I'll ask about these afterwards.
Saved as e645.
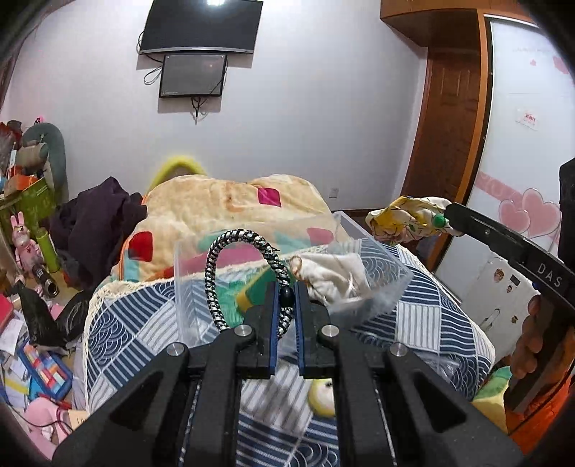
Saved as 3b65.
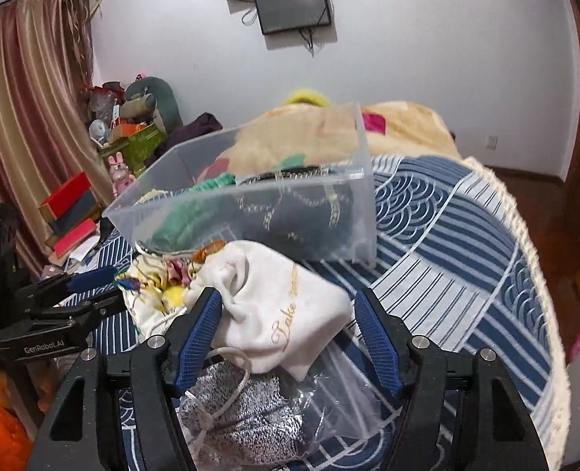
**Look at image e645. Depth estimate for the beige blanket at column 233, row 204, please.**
Maybe 68.6 centimeters.

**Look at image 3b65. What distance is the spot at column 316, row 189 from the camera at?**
13.5 centimeters from the camera.

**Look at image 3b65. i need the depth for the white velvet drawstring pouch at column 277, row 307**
The depth is 12.0 centimeters.

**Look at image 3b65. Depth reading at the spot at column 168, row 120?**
Its depth is about 140.6 centimeters.

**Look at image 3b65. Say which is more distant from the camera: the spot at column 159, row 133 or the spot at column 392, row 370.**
The spot at column 159, row 133 sits farther back.

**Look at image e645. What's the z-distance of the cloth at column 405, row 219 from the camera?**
Somewhere near 14.3 centimeters.

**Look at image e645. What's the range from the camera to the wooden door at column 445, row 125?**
It's roughly 149.9 centimeters from the lens.

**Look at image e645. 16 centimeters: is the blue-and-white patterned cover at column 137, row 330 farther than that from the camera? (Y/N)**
Y

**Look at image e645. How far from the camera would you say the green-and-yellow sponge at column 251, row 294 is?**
About 20.3 centimeters.

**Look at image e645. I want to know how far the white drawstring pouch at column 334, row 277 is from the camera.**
Roughly 22.9 centimeters.

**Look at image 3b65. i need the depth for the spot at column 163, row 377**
6.0 centimeters, roughly.

